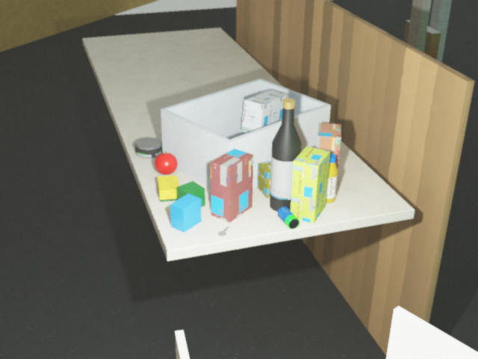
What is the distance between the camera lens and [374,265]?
2.24 metres

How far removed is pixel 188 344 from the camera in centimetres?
228.8

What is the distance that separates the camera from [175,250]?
1.60m

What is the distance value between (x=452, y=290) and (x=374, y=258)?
521mm

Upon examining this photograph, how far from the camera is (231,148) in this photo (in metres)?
1.75

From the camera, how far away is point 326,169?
1707 millimetres

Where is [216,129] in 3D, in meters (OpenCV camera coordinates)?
(-0.069, -0.156, 2.099)

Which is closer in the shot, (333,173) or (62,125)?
(333,173)

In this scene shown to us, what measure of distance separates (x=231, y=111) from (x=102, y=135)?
1.83m

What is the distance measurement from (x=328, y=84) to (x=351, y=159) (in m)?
0.46

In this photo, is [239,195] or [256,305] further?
[256,305]

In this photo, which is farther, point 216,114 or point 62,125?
point 62,125

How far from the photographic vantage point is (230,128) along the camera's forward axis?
2.14 m

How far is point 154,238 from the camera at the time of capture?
2.86 metres

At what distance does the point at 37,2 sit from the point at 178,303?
3.63 m

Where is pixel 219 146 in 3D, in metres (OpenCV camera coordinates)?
(-0.051, -0.086, 1.773)

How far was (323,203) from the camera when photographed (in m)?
1.76
